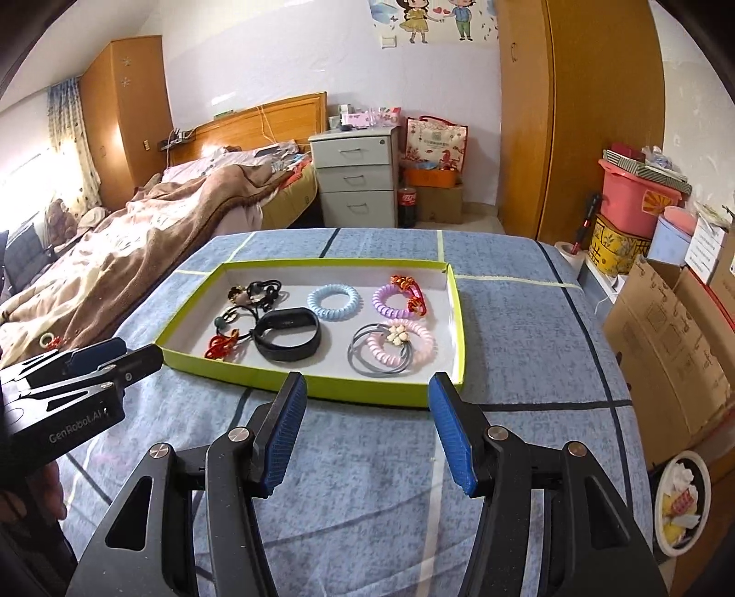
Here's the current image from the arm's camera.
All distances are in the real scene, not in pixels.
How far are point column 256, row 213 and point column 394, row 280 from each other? About 82.9 centimetres
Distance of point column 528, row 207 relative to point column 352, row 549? About 119.9 centimetres
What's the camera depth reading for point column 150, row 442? About 17.1 centimetres
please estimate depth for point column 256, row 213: About 92.9 centimetres
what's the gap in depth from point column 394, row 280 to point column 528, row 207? About 66.3 centimetres
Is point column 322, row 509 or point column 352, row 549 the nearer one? Point column 352, row 549
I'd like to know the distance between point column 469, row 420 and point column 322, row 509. About 12.3 centimetres
